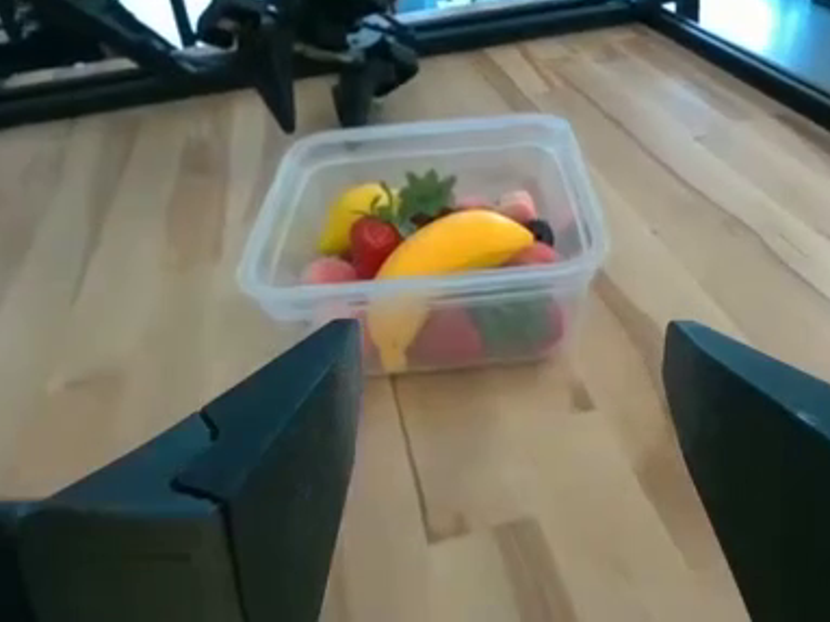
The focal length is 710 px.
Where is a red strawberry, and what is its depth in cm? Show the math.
Pixel: (373, 235)
Edges: (353, 264), (386, 221)
Span in pixels = sqrt((386 - 353)^2 + (264 - 221)^2) = 54 px
Actual span ≈ 2.9 cm
Distance from the camera = focal length * actual span / span in pixels = 710 * 2.9 / 54 = 38.1 cm
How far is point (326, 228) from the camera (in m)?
0.418
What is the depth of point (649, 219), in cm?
44.6
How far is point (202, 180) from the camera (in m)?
0.554
